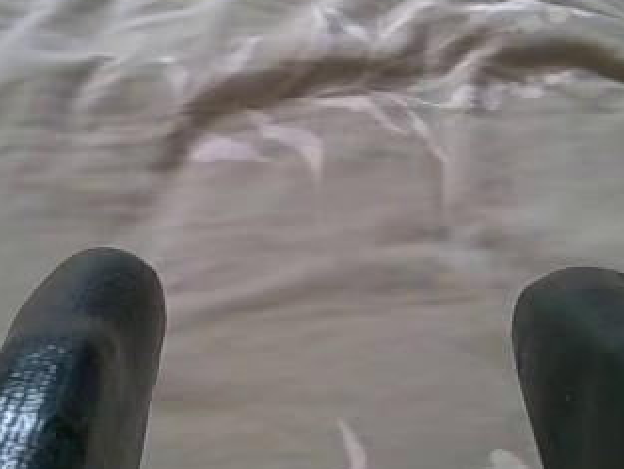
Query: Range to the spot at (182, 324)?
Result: ~12.0 inches
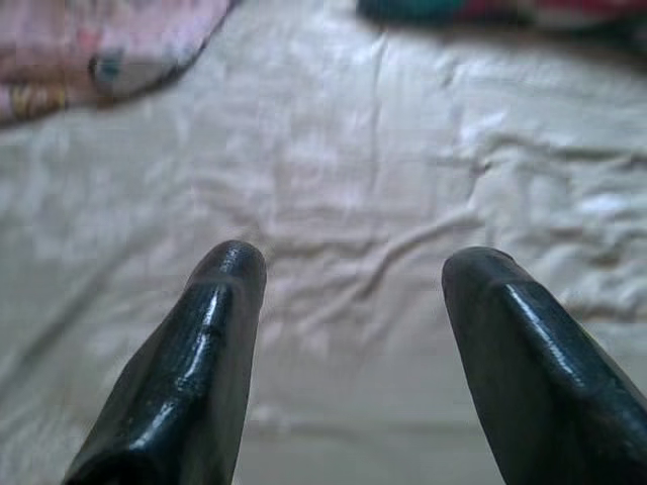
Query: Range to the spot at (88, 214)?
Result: ~18.5 inches
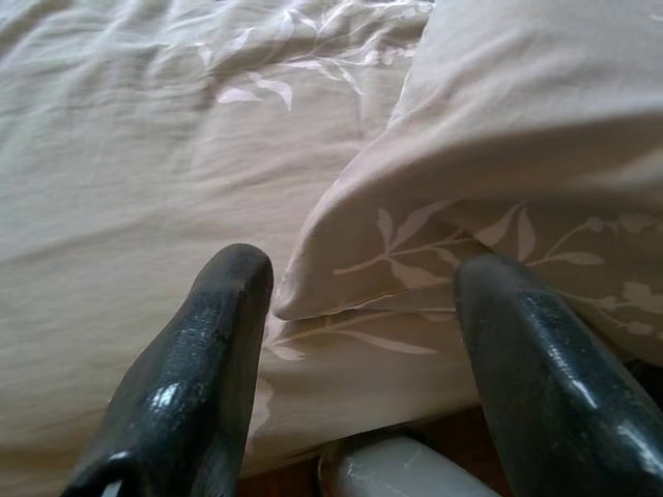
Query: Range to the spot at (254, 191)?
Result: ~11.4 inches
